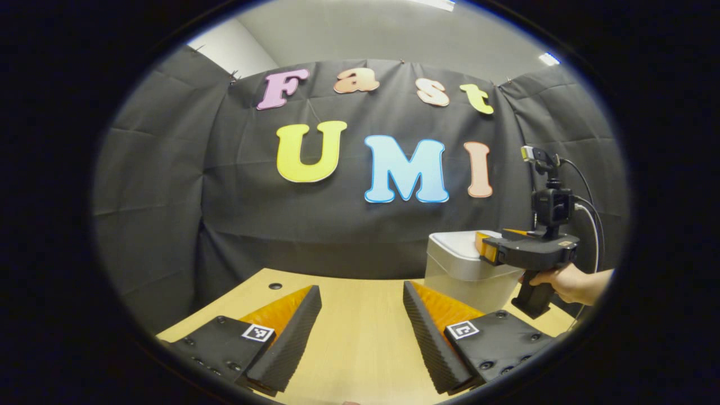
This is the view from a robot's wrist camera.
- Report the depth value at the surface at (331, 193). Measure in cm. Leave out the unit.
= 76
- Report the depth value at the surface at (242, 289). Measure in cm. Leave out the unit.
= 58
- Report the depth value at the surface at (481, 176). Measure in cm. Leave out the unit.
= 72
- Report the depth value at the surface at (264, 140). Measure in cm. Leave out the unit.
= 77
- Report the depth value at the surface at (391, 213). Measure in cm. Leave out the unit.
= 74
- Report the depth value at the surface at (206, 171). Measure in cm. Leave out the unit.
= 76
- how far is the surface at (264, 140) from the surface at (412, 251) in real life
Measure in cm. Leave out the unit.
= 95
